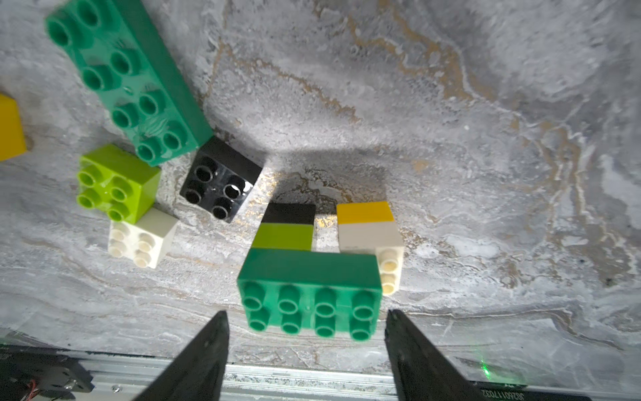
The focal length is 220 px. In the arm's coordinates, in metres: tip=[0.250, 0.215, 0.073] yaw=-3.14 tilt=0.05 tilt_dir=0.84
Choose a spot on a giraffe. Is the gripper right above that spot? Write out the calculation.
Giraffe: pixel (308, 277)
Where the gripper would land: (313, 308)
Error right in the picture ≈ -0.002 m
Error up in the picture ≈ 0.013 m
Picture right, in the arm's axes = (cos(yaw), sin(yaw)) = (cos(-3.14), sin(-3.14)) = (-1.000, -0.002)
Picture up, in the arm's axes = (-sin(yaw), cos(yaw)) = (0.002, -1.000)
Move = error right · picture right + error up · picture up = -0.002 · (-1.000, -0.002) + 0.013 · (0.002, -1.000) = (0.002, -0.013) m
Target = tip + move = (0.250, 0.215) + (0.002, -0.013) = (0.252, 0.202) m
Length of the move = √(0.002² + (-0.013)²) = 0.013 m
Lined up (within 0.02 m)? 0.013 < 0.02, so yes
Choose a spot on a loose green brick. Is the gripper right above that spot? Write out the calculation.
Loose green brick: pixel (129, 80)
Where the gripper would land: (313, 308)
Error right in the picture ≈ -0.083 m
Error up in the picture ≈ 0.083 m
Picture right, in the arm's axes = (cos(yaw), sin(yaw)) = (cos(-3.14), sin(-3.14)) = (-1.000, -0.002)
Picture up, in the arm's axes = (-sin(yaw), cos(yaw)) = (0.002, -1.000)
Move = error right · picture right + error up · picture up = -0.083 · (-1.000, -0.002) + 0.083 · (0.002, -1.000) = (0.083, -0.083) m
Target = tip + move = (0.250, 0.215) + (0.083, -0.083) = (0.333, 0.132) m
Length of the move = √(0.083² + (-0.083)²) = 0.117 m
Lined up (within 0.02 m)? 0.117 ≥ 0.02, so no
